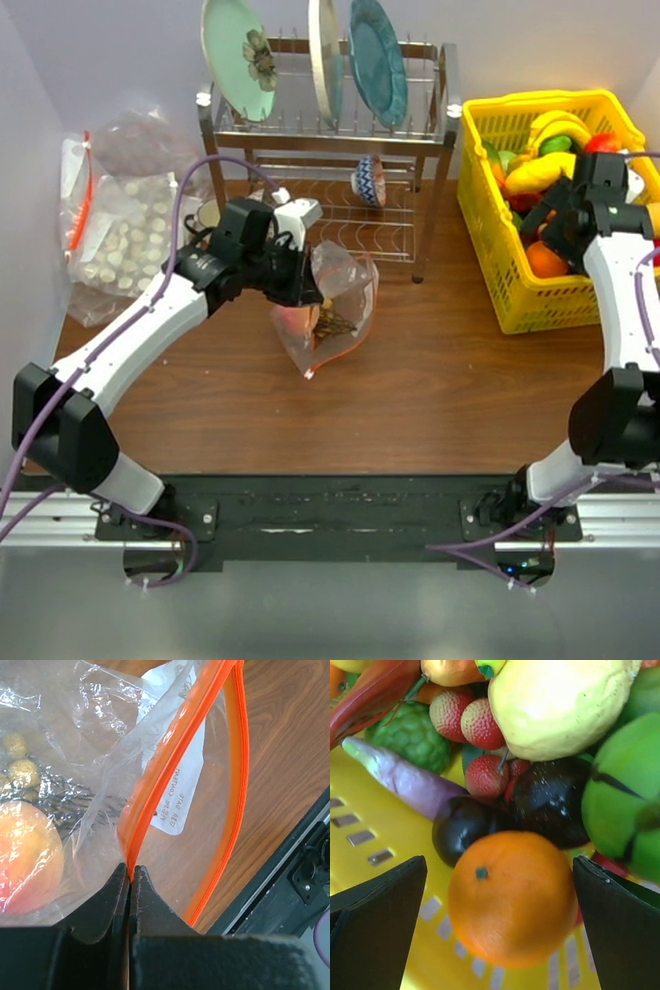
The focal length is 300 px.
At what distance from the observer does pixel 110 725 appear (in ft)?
1.122

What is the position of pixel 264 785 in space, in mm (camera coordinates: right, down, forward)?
(157, -62, 474)

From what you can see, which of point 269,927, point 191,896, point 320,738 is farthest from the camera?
point 320,738

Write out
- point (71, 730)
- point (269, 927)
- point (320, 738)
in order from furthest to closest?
point (320, 738) > point (269, 927) > point (71, 730)

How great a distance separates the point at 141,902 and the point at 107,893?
0.046 ft

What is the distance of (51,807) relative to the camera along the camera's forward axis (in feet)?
0.995

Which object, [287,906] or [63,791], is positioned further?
[287,906]

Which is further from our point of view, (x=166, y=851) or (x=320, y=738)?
(x=320, y=738)

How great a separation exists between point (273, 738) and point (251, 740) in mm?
48

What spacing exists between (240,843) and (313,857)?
6.12 inches

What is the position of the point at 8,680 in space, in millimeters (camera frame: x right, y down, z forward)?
(-162, -150, 293)

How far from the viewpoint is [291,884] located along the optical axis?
0.500m

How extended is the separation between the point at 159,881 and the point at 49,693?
0.258 metres

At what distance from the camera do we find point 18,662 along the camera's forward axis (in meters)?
0.296

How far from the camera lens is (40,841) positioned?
0.929 ft

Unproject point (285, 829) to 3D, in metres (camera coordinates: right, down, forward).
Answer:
(0.199, 0.007, 0.500)

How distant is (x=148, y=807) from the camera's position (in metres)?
0.125

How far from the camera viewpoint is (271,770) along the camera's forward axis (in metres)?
0.480

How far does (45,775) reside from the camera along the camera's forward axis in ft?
1.007

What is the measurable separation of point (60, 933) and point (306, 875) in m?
0.540

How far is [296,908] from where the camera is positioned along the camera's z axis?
0.508 meters

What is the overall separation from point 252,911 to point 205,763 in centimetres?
23.7

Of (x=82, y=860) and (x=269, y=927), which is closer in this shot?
(x=82, y=860)
